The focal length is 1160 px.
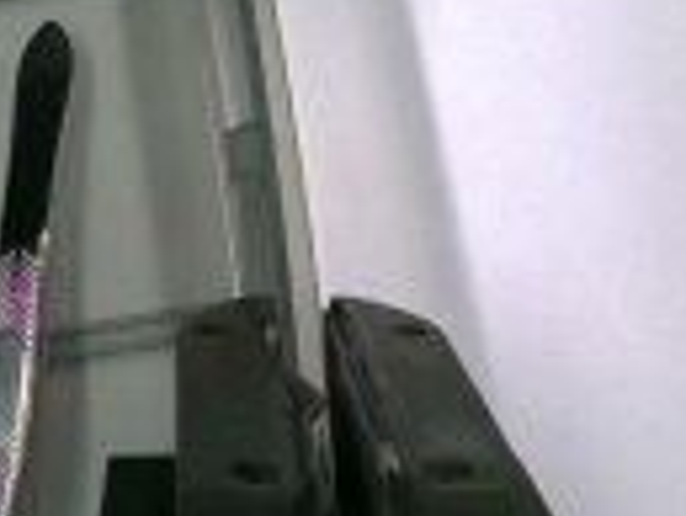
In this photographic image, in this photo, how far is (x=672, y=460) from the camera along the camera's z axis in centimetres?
12.5

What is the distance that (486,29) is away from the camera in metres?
0.14

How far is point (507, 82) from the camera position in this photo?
0.461ft

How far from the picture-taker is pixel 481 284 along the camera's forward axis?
0.432 feet

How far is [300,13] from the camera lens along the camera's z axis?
0.475ft

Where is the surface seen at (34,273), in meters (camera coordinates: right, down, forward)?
(-0.035, 0.002, 0.128)

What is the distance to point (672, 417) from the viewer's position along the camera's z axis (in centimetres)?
12.6

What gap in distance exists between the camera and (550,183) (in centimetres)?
13.6

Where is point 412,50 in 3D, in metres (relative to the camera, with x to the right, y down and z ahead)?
(0.008, -0.024, 0.142)

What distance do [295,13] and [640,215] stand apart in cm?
4.8

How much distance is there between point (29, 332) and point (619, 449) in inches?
2.57

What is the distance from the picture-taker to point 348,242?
134 mm

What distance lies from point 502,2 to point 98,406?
0.221 feet

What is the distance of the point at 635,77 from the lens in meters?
0.14

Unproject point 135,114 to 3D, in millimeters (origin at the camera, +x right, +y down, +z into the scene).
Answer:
(-25, -17, 139)
